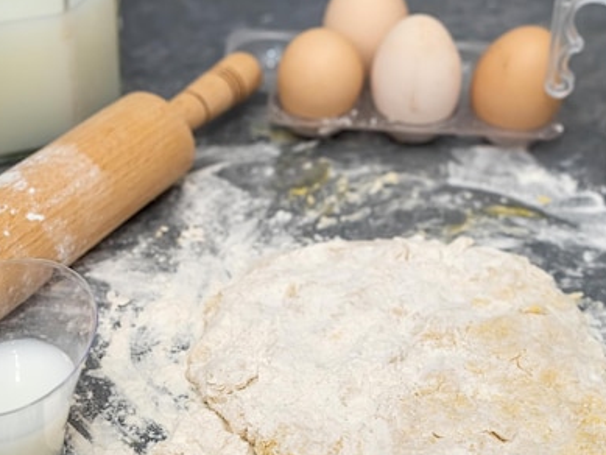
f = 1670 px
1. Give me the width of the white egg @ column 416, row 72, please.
0.042m.
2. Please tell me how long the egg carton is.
0.168m.
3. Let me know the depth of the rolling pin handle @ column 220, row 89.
0.811m.
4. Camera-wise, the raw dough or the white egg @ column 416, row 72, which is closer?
The raw dough.
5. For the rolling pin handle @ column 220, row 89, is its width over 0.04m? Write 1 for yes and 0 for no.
0
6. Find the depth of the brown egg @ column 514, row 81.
0.793m.
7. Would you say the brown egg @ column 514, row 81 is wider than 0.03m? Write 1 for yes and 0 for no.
1
